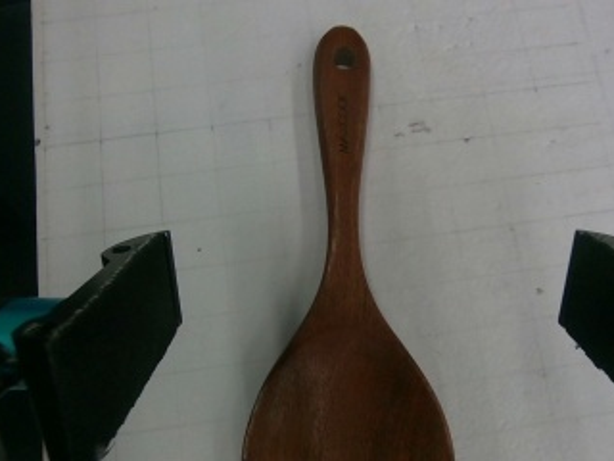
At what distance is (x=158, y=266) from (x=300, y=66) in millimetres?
126

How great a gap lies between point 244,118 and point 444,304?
4.44 inches

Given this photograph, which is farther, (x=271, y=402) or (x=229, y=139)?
(x=229, y=139)

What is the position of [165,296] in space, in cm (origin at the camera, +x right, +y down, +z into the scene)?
(-3.0, 1.4, 9.1)

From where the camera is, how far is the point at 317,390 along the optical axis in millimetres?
144

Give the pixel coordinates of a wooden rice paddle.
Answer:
(346, 317)

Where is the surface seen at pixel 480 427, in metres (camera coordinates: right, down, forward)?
(0.066, 0.075, 0.156)

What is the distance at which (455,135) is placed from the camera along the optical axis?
175 mm

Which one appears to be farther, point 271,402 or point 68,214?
point 68,214

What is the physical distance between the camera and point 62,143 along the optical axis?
179 mm

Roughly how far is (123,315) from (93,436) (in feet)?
0.063

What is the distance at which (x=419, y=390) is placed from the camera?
5.71 inches

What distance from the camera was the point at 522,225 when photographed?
0.168m

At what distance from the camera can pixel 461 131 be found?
6.91 inches

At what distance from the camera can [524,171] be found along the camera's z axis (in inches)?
6.77

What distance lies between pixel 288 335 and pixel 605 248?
113 mm

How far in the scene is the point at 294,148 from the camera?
0.577ft

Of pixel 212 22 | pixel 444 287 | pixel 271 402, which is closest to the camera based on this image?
pixel 271 402
